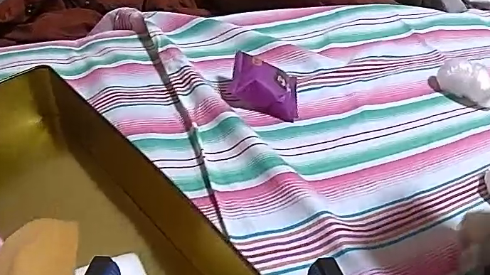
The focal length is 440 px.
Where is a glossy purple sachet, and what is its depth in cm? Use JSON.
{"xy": [259, 87], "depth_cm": 36.2}
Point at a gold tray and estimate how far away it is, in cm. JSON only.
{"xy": [18, 151], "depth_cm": 32.7}
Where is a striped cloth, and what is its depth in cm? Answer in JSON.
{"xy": [374, 177], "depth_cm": 32.5}
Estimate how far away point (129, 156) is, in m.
0.259
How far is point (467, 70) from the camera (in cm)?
40.7
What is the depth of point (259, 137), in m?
0.326
